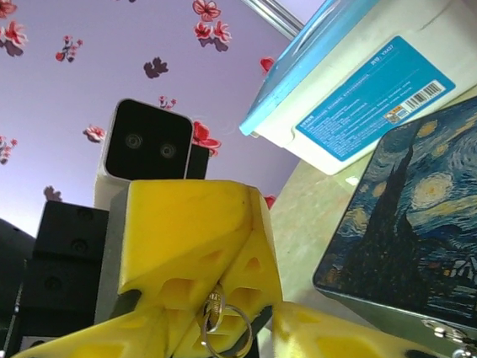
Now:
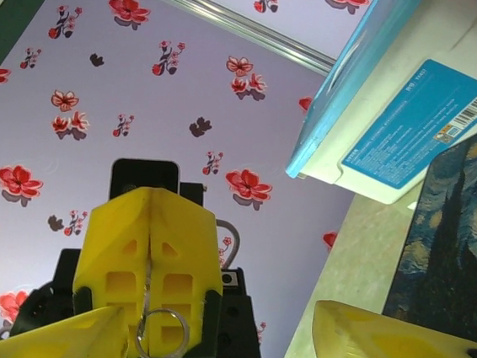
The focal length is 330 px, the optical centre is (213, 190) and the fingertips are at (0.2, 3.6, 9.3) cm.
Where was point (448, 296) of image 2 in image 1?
[381, 259]
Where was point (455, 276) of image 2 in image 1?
[390, 242]
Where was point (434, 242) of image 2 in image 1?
[374, 210]
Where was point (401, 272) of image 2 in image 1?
[339, 235]
